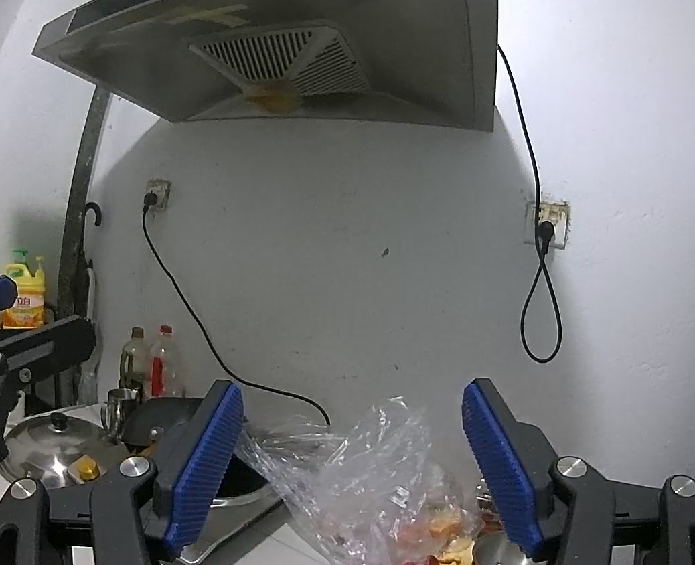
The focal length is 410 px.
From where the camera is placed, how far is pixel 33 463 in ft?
1.91

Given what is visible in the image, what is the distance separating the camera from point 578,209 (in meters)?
0.75

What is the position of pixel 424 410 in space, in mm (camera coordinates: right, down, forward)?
(120, 201, 621)

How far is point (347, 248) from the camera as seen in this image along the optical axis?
89.9 centimetres

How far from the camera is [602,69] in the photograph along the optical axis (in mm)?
731

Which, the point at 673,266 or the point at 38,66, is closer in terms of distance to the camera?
the point at 673,266

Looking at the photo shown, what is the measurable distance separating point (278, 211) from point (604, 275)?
74.1 centimetres

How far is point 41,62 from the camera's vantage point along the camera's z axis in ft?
3.10

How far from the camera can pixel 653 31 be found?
68.0 cm

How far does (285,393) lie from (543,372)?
1.864 ft

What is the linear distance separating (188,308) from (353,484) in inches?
26.16

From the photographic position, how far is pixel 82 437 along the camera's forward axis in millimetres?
679

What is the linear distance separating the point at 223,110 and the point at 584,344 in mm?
1030

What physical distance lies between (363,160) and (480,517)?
78.3 centimetres

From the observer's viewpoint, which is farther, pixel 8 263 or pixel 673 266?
pixel 8 263

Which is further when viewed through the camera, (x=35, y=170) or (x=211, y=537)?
(x=35, y=170)

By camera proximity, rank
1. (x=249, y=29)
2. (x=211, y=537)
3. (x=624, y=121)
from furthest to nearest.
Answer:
(x=624, y=121) > (x=249, y=29) > (x=211, y=537)

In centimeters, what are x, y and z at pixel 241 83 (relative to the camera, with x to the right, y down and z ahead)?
(-23.6, -43.9, 81.6)

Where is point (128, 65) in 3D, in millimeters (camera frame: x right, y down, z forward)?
(-472, -464, 708)

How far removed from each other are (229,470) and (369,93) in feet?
2.71

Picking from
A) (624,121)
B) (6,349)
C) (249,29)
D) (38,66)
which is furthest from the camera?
(38,66)

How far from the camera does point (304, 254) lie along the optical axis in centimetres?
92.8

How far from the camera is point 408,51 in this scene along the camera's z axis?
59.4 centimetres
